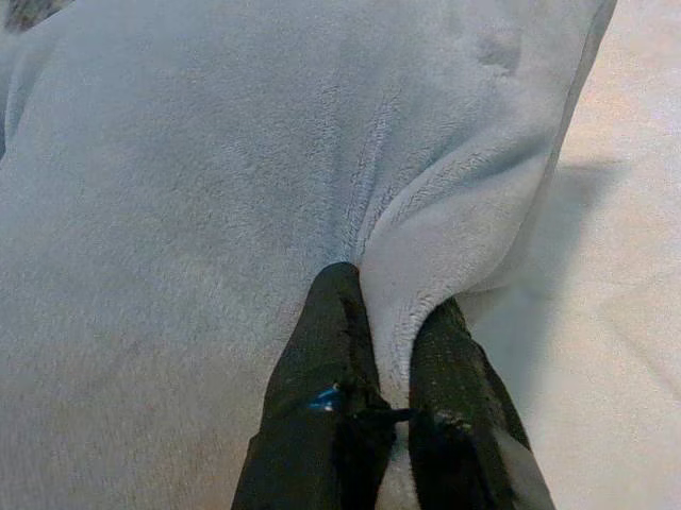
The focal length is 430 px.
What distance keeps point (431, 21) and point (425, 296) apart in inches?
3.28

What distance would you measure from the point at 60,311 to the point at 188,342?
27 mm

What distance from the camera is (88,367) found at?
0.082 m

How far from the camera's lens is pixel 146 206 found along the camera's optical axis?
97 millimetres

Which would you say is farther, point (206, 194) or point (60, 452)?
point (206, 194)

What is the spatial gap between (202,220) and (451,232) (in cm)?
5.5

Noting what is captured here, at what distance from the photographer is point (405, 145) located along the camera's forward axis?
10.6 cm

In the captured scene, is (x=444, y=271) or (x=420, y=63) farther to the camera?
(x=420, y=63)

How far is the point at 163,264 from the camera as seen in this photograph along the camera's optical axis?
3.66 inches

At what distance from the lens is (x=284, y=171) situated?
10.4 centimetres

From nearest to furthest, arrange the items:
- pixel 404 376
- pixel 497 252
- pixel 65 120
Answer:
1. pixel 404 376
2. pixel 497 252
3. pixel 65 120

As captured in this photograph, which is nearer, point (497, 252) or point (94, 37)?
point (497, 252)

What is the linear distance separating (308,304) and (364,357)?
0.067 ft

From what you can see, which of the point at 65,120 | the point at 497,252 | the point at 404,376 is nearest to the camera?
the point at 404,376

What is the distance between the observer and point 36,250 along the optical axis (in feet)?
0.307

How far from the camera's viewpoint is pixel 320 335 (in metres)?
0.068

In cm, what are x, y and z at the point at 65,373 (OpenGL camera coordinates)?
(-5.3, -2.4, -8.2)

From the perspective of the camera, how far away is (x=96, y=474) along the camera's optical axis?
0.076 meters

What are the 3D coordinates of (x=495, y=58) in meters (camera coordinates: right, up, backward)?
(0.042, 0.053, -0.117)

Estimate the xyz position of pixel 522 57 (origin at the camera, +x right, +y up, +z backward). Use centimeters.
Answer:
(5.2, 5.5, -12.1)

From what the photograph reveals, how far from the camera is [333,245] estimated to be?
3.99 inches

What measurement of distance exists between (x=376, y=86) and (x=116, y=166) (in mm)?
66
